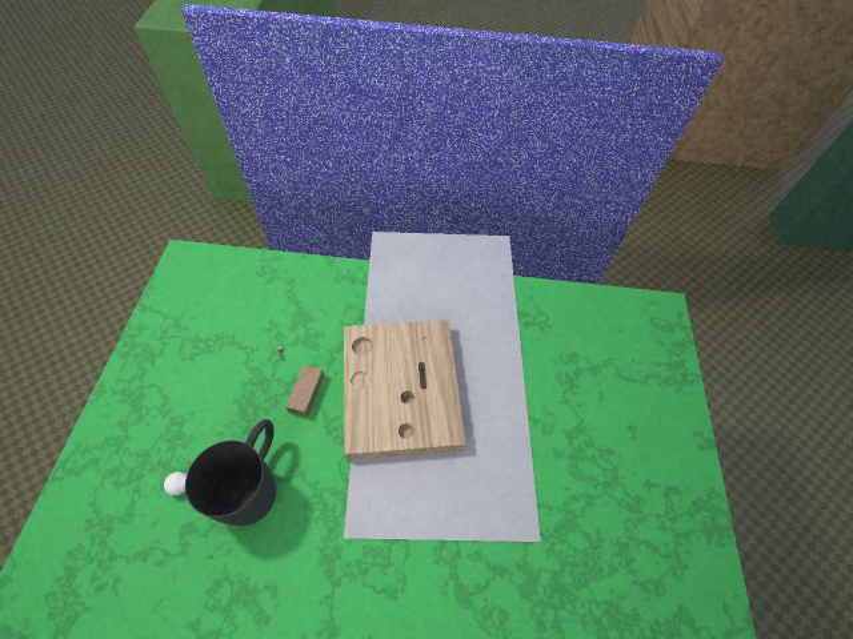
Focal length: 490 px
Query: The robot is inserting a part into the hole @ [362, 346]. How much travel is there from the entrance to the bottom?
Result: 9 mm.
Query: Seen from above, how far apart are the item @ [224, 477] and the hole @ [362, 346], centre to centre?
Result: 228 mm.
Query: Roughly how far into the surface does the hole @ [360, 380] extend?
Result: 3 mm.
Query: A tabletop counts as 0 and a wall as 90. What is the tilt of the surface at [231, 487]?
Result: 0 degrees.
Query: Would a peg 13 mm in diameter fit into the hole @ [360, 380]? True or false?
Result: True.
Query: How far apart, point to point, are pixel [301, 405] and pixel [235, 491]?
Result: 125 mm.
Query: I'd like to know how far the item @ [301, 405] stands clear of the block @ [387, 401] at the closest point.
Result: 29 mm.
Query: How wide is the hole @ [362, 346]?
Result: 29 mm.
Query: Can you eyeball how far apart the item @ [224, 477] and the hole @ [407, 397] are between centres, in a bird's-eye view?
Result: 222 mm.
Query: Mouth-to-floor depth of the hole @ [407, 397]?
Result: 15 mm.
